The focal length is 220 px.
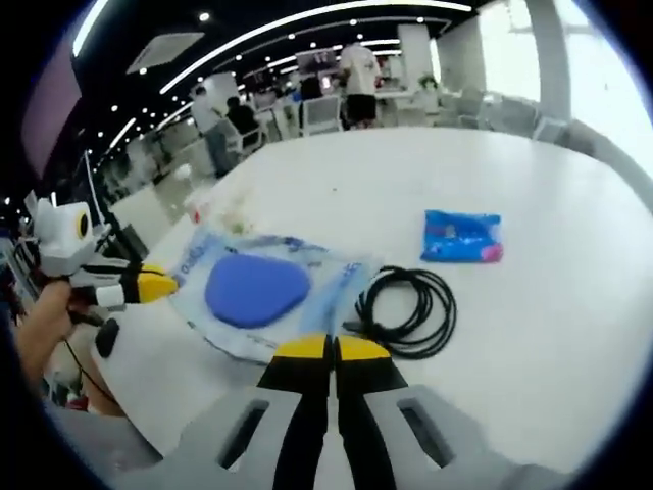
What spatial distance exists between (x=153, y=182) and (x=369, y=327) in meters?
5.952

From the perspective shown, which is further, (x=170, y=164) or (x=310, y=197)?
(x=170, y=164)

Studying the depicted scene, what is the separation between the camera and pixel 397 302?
0.240 m

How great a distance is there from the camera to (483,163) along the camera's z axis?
1.545 feet

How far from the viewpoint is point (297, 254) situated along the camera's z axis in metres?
0.204

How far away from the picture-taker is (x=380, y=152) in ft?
2.026

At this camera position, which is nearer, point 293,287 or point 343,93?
point 293,287

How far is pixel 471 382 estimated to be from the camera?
0.145 meters

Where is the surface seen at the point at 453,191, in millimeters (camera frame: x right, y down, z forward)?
(255, -103, 392)

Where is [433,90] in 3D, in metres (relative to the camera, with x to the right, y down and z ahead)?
(1.407, -2.077, 2.202)

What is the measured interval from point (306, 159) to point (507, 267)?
2.127 ft

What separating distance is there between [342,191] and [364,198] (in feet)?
0.203

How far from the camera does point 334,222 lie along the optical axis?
385 mm

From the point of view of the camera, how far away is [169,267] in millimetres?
386

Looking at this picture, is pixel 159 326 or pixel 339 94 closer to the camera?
pixel 159 326

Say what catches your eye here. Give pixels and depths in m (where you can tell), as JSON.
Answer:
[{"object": "package", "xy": [337, 286], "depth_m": 0.159}, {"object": "coiled black cable", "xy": [408, 306]}, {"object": "small blue packet", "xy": [462, 237], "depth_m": 0.273}]

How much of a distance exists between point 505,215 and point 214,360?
521mm

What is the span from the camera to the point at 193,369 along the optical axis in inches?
8.09
